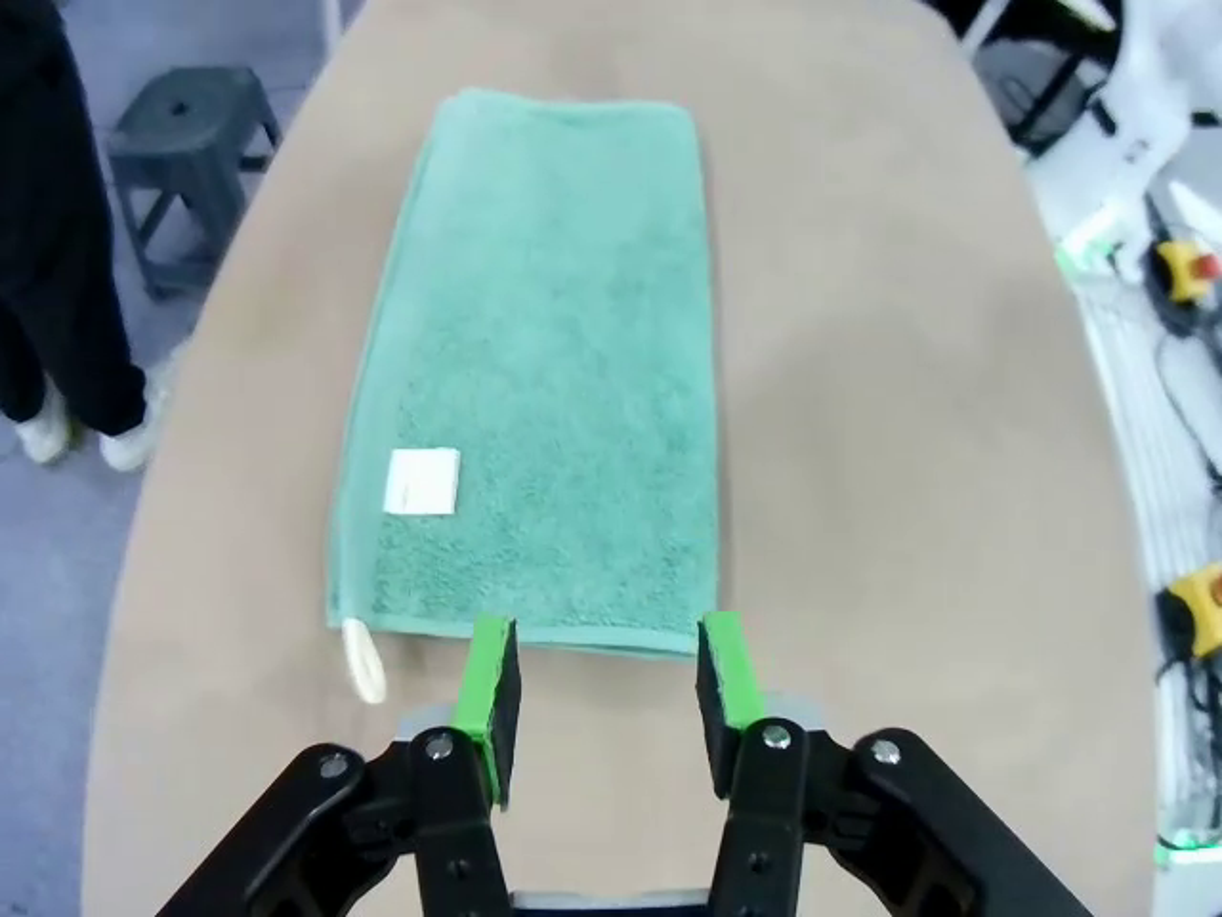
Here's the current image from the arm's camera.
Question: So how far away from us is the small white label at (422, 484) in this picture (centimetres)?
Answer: 30.1

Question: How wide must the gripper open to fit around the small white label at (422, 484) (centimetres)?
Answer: 3.2

